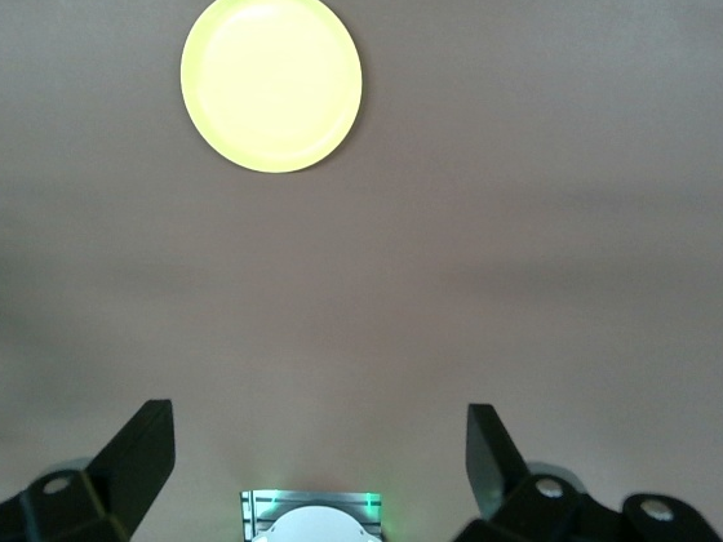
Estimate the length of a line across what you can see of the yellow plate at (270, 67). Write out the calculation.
Real size ≈ 18.5 cm
Edge pixels: (181, 78), (360, 78)
Apparent size = 360 - 181 = 179 px
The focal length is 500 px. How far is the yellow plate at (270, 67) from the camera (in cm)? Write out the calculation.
Depth = focal length * real size / apparent size = 500 * 18.5 / 179 = 51.7 cm
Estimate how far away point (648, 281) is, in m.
0.588
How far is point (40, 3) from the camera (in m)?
0.505
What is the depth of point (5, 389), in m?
0.648
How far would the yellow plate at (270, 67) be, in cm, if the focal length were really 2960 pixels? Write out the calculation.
Depth = focal length * real size / apparent size = 2960 * 18.5 / 179 = 305.9 cm
